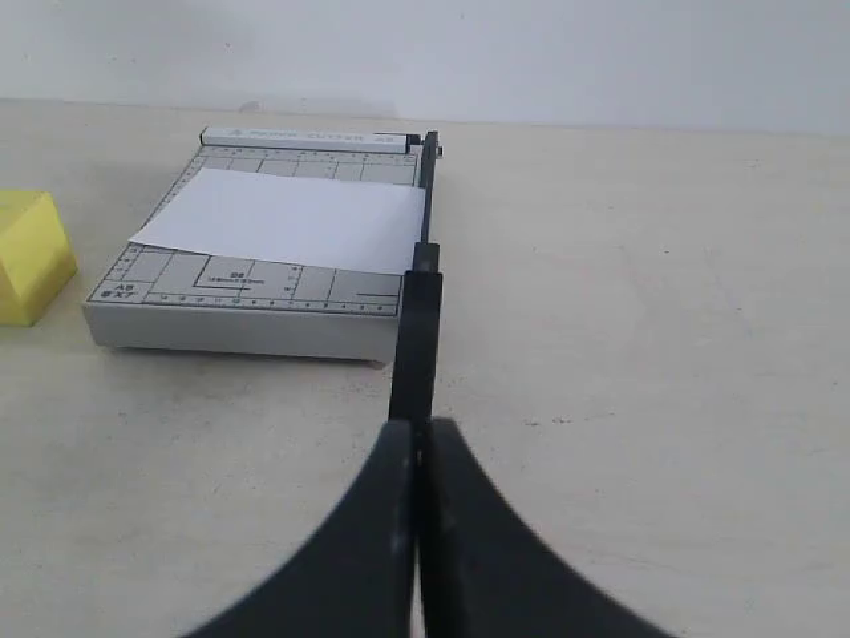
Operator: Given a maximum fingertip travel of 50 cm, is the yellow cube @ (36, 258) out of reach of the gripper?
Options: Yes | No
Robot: No
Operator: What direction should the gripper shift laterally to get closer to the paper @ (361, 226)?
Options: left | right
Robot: left
